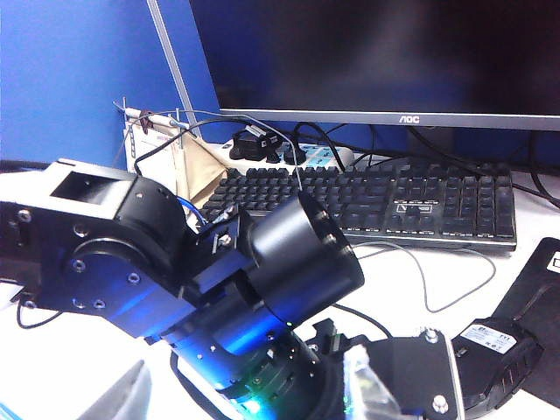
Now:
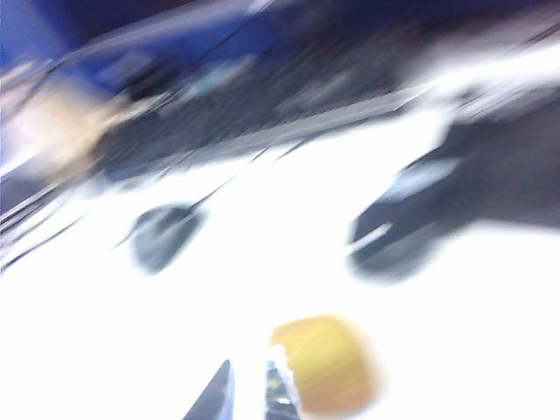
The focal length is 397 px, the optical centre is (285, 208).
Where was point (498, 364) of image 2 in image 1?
out of view
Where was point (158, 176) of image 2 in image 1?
hidden
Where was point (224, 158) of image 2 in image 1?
hidden
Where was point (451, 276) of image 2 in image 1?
out of view
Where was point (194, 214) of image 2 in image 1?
hidden
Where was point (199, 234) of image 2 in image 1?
hidden
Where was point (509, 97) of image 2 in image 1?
out of view
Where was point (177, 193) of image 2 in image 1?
hidden
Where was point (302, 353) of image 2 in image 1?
out of view
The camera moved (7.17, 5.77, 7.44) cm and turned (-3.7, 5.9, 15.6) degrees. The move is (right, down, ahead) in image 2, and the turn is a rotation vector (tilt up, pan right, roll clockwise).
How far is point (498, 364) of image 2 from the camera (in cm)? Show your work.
Same point in image 1: out of view, so can't triangulate
Depth by eye ≈ 21.4 cm
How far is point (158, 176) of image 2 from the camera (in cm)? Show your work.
Same point in image 1: hidden, so can't triangulate
Depth by eye ≈ 49.6 cm
